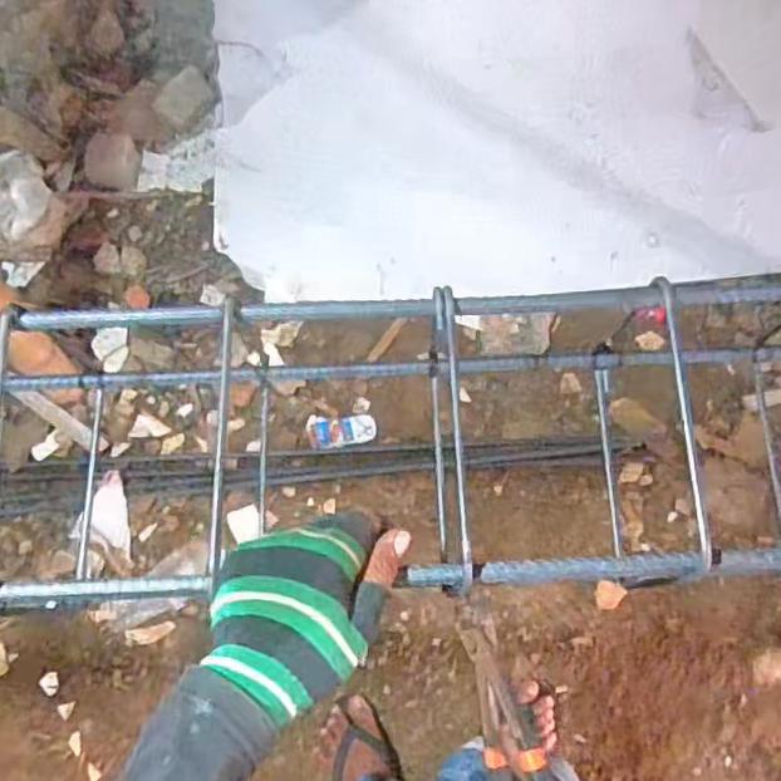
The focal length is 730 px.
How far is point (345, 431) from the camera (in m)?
1.446
